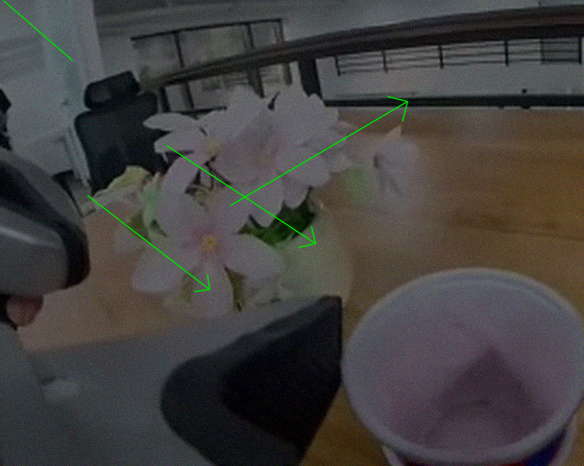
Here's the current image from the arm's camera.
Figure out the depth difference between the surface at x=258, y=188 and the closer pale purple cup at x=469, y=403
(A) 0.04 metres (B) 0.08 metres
(B) 0.08 metres
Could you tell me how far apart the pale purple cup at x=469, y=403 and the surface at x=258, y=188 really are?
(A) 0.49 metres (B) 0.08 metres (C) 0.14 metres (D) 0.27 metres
(C) 0.14 metres
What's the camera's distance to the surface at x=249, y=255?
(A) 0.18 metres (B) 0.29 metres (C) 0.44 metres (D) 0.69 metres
(A) 0.18 metres
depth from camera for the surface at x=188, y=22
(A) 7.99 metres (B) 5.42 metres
(B) 5.42 metres
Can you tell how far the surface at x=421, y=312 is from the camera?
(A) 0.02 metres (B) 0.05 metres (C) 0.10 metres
(C) 0.10 metres
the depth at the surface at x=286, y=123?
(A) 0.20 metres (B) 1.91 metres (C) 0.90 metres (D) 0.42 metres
(A) 0.20 metres
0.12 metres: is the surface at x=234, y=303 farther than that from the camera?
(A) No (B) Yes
(B) Yes
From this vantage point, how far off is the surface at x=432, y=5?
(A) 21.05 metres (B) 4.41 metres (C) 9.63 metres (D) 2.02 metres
(B) 4.41 metres
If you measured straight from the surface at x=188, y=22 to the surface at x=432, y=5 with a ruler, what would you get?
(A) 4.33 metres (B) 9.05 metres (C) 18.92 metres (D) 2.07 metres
(A) 4.33 metres
